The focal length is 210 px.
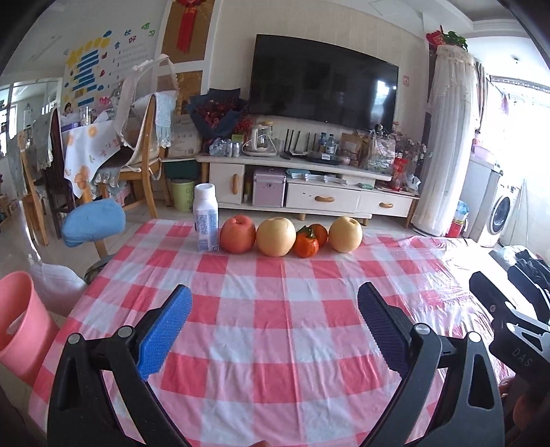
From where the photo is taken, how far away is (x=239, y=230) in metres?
0.404

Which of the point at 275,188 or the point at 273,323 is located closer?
the point at 273,323

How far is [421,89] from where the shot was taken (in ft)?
4.333

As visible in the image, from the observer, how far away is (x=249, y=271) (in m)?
0.383

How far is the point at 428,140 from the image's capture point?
1414 mm

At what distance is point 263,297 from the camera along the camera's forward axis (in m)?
0.331

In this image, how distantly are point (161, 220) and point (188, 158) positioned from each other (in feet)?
3.378

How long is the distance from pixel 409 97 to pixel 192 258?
2.116 m

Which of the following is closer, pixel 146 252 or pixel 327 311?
pixel 327 311

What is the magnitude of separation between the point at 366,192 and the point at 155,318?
162.3 centimetres

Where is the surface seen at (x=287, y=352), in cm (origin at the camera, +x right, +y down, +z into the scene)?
(1.4, 16.4, 24.2)

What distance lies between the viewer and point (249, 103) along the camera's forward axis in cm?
139.3

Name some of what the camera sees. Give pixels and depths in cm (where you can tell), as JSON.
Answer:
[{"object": "blue-seated stool", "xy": [93, 222]}, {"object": "TV cabinet", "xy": [309, 185], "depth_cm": 144.9}, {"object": "pink bin", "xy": [21, 321]}, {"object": "red apple", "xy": [238, 233], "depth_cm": 40.4}, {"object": "blue label", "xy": [205, 219], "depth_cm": 38.3}, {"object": "red-and-white checked table", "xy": [275, 330], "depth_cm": 27.4}]

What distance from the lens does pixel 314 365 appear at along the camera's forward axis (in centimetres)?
22.6

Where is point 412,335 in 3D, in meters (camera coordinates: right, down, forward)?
(0.054, 0.043, 0.063)

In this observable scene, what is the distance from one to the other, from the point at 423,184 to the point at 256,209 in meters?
1.457

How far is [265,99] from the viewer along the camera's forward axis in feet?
4.554

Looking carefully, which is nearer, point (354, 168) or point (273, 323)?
point (273, 323)
